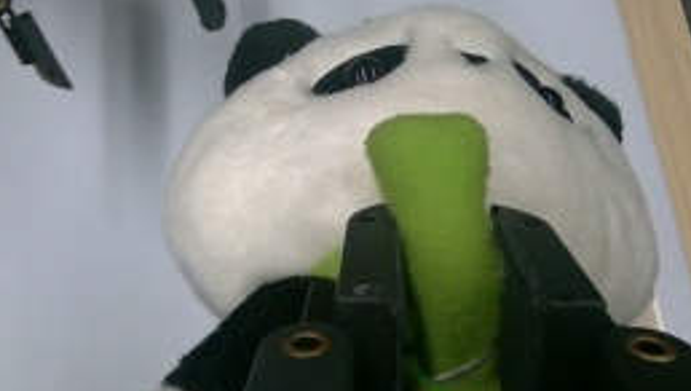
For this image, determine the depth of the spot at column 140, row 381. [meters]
~0.356 m
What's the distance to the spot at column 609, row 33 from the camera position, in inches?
~18.2 in
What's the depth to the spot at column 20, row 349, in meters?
~0.357 m
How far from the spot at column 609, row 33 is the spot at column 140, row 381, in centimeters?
~43.1 cm
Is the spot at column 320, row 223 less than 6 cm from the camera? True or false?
False
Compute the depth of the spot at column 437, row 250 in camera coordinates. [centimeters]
~9.1 cm
